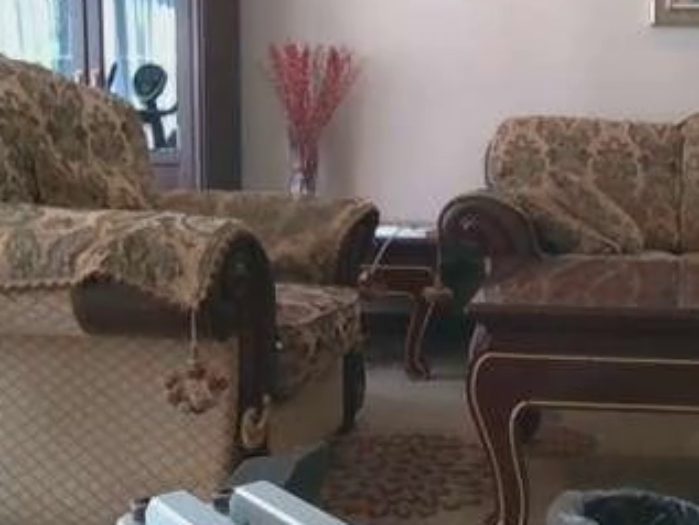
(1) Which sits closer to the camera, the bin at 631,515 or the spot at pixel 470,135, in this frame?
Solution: The bin at 631,515 is the nearer one.
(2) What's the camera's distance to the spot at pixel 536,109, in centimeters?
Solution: The camera is 362.2 centimeters from the spot at pixel 536,109.
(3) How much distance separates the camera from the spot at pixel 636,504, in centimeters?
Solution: The spot at pixel 636,504 sits about 130.6 centimeters away.
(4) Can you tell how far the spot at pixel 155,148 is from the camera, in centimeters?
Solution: That's 361.3 centimeters.
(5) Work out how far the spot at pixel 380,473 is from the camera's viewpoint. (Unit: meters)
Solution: Depth: 2.166 meters.
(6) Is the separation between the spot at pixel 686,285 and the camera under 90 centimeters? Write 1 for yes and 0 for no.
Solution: 0
